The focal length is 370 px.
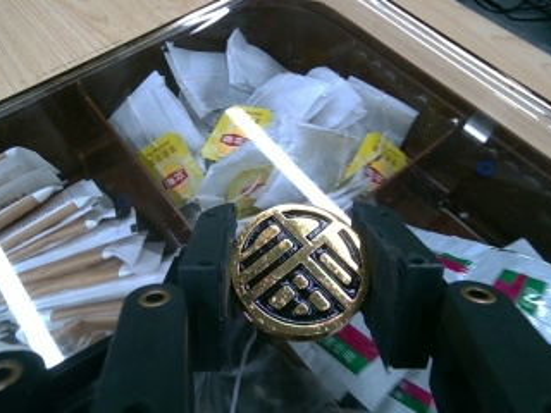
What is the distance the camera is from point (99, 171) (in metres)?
0.199

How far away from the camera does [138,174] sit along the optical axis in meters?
0.163

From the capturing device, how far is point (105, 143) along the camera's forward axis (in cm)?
19.5

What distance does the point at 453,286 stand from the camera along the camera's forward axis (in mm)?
71

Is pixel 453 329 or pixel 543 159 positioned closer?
pixel 453 329

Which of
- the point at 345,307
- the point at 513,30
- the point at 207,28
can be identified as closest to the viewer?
the point at 345,307

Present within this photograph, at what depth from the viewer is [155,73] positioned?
0.180 m

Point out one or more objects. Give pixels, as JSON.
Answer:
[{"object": "clear lid", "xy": [501, 121]}]

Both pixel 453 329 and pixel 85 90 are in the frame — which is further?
pixel 85 90

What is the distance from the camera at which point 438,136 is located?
0.182 m

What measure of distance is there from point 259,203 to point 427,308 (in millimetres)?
95

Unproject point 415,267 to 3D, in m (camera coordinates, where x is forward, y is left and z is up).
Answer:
(0.071, -0.026, -0.012)

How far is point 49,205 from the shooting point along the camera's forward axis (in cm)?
15.7

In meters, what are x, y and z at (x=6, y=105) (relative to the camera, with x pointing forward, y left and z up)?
(0.154, 0.115, 0.043)

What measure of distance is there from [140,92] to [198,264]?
0.454 feet

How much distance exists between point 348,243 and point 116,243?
97 millimetres

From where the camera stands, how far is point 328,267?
87 mm

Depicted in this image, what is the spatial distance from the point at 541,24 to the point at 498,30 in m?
1.464
